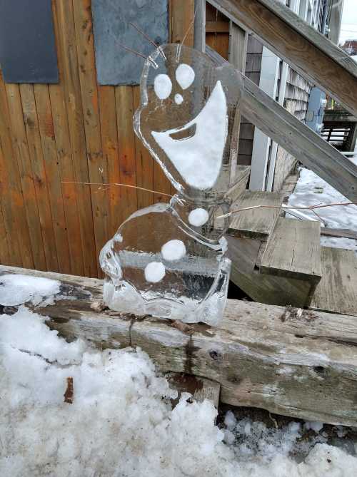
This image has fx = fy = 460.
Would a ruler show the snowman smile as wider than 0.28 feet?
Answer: yes
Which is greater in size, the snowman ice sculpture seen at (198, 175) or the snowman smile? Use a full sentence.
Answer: In reality, between the snowman ice sculpture seen at (198, 175) and the snowman smile, the bigger object is the snowman ice sculpture.
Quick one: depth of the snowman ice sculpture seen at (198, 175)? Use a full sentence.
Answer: The estimated depth of the snowman ice sculpture seen at (198, 175) from the camera is 4.2 feet.
